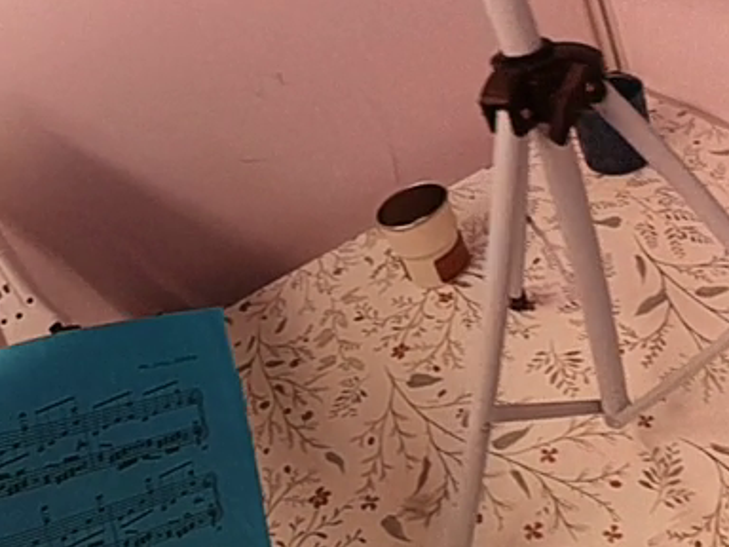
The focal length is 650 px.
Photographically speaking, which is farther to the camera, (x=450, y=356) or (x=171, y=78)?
(x=171, y=78)

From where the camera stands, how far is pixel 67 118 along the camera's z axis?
698 millimetres

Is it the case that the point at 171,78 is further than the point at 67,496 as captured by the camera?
Yes

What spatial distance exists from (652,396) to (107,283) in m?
0.683

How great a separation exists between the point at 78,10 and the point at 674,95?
74.6 centimetres

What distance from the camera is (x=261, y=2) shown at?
70.8cm

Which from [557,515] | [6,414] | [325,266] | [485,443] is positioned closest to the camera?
[6,414]

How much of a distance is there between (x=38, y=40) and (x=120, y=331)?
57.2cm

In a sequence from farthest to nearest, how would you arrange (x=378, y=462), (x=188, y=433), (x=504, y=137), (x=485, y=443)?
(x=378, y=462) > (x=485, y=443) > (x=504, y=137) > (x=188, y=433)

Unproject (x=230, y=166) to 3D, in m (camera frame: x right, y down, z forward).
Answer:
(-0.165, -0.135, 0.788)

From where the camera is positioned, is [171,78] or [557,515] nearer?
[557,515]

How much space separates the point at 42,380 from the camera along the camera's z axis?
0.211 m

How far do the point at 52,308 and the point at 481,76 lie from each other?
0.602 metres

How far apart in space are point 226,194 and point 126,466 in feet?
2.005

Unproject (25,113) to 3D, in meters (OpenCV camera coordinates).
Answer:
(-0.395, -0.196, 0.676)

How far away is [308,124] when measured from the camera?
2.605ft

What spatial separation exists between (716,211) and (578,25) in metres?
0.645

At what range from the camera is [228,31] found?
2.337ft

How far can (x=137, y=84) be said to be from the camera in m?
0.707

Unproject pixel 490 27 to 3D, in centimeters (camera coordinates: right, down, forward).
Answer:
(17.0, -32.2, 80.3)

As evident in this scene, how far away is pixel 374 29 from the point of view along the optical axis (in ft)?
2.501

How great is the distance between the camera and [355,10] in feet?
2.444

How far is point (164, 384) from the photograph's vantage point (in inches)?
9.59
